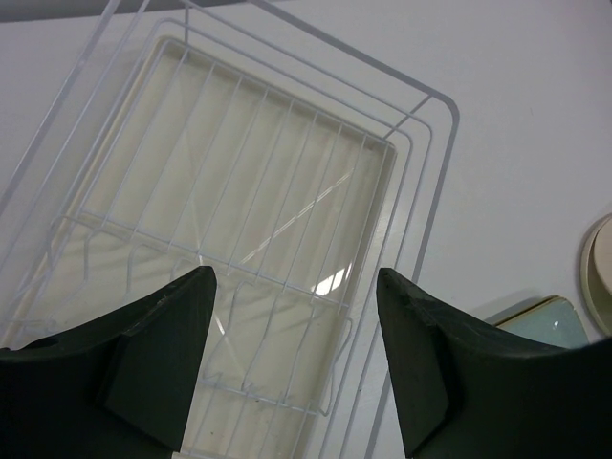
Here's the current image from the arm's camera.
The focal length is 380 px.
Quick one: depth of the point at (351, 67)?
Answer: About 494 mm
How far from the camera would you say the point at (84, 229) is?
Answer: About 358 mm
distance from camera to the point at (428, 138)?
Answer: About 511 mm
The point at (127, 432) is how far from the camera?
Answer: About 81 mm
